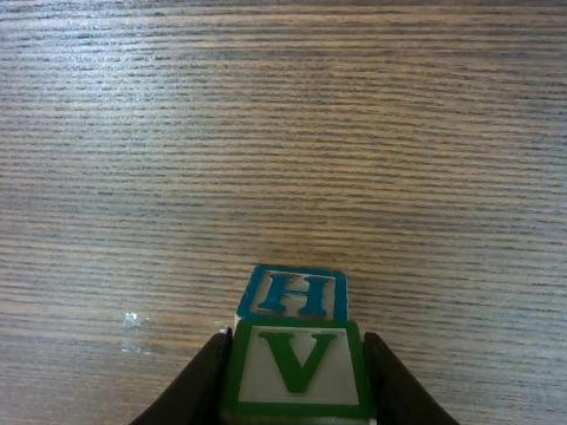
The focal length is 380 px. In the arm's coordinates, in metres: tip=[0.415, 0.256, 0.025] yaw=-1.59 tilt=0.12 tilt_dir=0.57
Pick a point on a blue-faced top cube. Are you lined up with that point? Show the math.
Blue-faced top cube: at (295, 293)
Going straight down, the gripper lands at: (303, 282)
Gap right in the picture ≈ -0.001 m
Gap up in the picture ≈ 0.007 m (as if seen from straight overhead; perspective puts the point's pixel below the landing spot)
Picture right, in the arm's axes = (cos(yaw), sin(yaw)) = (cos(-1.59), sin(-1.59)) = (-0.019, -1.000)
Picture up, in the arm's axes = (-sin(yaw), cos(yaw)) = (1.000, -0.019)
Move = gap right × picture right + gap up × picture up = -0.001 × (-0.019, -1.000) + 0.007 × (1.000, -0.019) = (0.007, 0.001) m
Goal = tip + move = (0.415, 0.256) + (0.007, 0.001) = (0.422, 0.257) m
Length of the move = √(0.007² + 0.001²) = 0.007 m
Lined up (within 0.02 m)? 0.007 < 0.02, so yes
